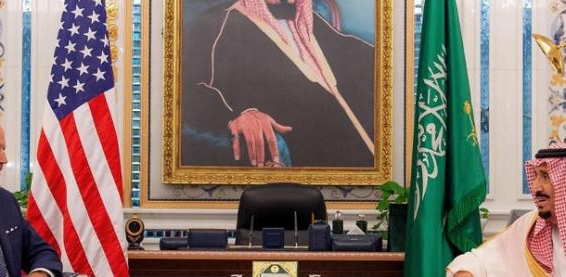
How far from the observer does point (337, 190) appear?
7.80 m

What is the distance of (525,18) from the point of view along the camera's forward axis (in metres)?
7.74

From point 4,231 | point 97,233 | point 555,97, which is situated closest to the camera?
point 4,231

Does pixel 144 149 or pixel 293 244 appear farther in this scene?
pixel 144 149

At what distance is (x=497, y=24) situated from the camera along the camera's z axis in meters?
7.75

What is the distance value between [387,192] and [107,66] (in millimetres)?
1962

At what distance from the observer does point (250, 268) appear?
241 inches

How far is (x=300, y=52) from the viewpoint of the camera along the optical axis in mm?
7794

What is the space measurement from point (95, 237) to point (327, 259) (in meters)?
1.17

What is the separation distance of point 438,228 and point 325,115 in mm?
1929

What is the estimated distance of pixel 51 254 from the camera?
5045 millimetres

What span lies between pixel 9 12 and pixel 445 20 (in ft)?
9.77

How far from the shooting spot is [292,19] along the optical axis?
25.6 feet

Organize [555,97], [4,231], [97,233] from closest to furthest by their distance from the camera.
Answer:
1. [4,231]
2. [97,233]
3. [555,97]

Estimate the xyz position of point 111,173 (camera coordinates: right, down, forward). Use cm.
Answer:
(-88, 18, 618)

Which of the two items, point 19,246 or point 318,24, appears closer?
point 19,246

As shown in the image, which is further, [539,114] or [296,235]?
[539,114]

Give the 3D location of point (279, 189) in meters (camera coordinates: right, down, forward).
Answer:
(-0.02, 0.29, 6.85)

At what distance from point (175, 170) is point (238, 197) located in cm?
44

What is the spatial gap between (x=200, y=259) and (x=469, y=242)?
136 centimetres

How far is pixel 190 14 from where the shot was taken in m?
7.79

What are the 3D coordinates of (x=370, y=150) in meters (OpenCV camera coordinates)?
(0.57, 0.08, 7.78)

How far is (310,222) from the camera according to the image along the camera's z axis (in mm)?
6729
